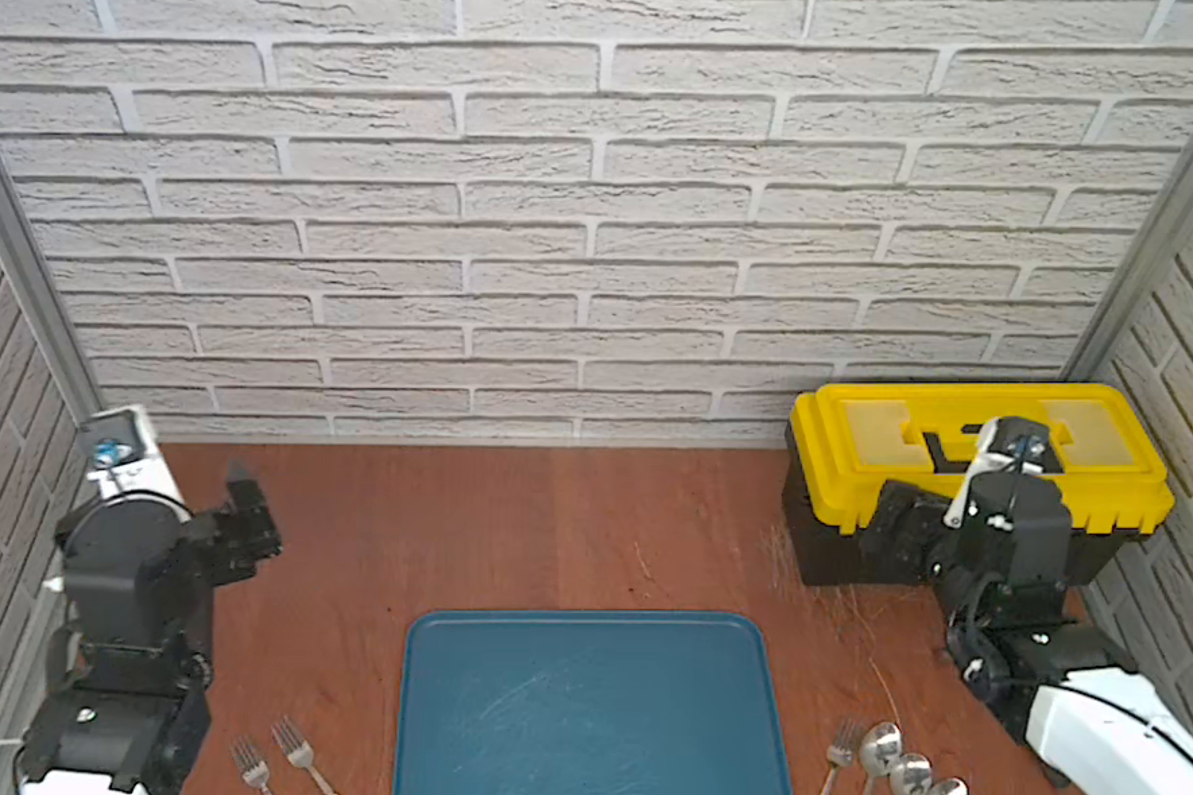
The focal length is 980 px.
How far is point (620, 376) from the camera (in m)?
1.190
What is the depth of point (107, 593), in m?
0.523
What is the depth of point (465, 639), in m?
1.045
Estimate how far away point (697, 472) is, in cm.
121.0
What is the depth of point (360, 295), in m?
1.100
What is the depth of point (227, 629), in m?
1.059
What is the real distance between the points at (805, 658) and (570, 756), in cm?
27.8
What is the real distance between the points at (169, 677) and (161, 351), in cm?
71.0
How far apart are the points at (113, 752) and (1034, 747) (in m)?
0.540
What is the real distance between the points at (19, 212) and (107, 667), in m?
0.663
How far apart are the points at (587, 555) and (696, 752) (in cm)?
27.4
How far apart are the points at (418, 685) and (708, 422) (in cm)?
52.0
